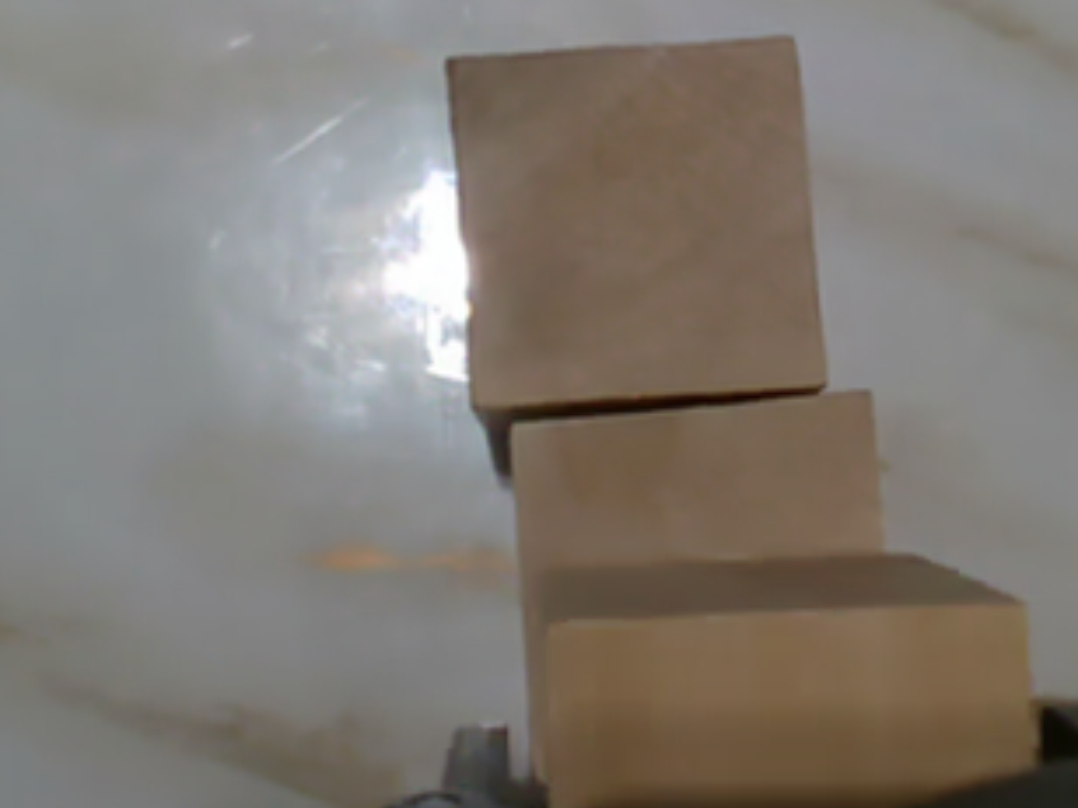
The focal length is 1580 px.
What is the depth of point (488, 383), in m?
0.254
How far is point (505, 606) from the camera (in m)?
0.310
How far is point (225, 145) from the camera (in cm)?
31.9
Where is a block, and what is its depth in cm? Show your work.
Position in the image: (628, 145)
Edge pixels: (624, 49), (649, 405)
Size in pixels = sqrt((649 - 624)^2 + (405 - 49)^2) = 357 px
Physical size: about 5.9 cm
Distance from the camera = focal length * physical size / size in pixels = 1580 * 5.9 / 357 = 26.1 cm
